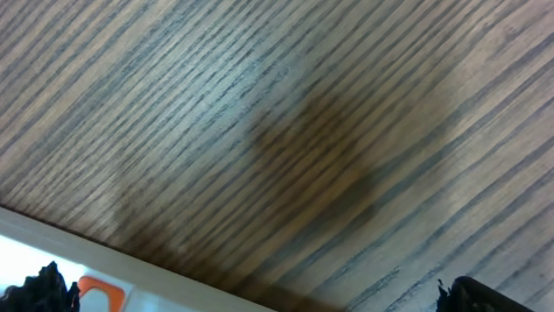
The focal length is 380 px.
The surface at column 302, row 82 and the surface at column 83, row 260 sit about 3.6 inches from each other.
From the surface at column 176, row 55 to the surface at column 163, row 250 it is 2.7 inches.
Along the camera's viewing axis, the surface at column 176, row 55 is 5.0 inches out.
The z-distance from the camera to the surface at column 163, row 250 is 5.2 inches.
